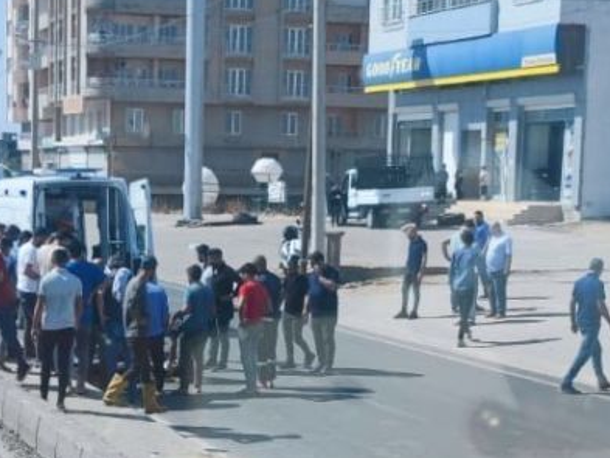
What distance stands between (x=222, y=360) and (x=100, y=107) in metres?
58.5

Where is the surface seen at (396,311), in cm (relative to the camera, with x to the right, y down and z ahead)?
(168, 152, 2377)

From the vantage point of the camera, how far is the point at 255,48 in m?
74.0

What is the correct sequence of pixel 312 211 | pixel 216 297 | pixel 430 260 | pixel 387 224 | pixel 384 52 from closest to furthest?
pixel 216 297 < pixel 312 211 < pixel 430 260 < pixel 387 224 < pixel 384 52

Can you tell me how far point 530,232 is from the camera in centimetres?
3973

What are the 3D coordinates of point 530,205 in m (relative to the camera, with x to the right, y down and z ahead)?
(7.37, -0.76, 42.65)

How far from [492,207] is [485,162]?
3.28m

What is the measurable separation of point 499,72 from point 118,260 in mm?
31361

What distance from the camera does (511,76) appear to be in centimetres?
4361

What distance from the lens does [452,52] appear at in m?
46.8

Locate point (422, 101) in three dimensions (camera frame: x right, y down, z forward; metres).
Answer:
(4.70, -5.08, 51.74)

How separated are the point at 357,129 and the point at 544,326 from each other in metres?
56.7

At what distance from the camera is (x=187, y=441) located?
11336 millimetres

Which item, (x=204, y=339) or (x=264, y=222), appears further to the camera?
(x=264, y=222)

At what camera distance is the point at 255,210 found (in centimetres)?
5754

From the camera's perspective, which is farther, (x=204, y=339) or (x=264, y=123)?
(x=264, y=123)

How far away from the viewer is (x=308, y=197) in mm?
27625

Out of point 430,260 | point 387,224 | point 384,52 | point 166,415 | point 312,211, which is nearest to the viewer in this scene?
point 166,415

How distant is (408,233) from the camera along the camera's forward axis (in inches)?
821

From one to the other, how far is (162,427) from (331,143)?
6535 cm

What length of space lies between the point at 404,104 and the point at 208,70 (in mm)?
22499

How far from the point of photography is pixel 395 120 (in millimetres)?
54281

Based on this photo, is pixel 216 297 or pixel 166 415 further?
pixel 216 297
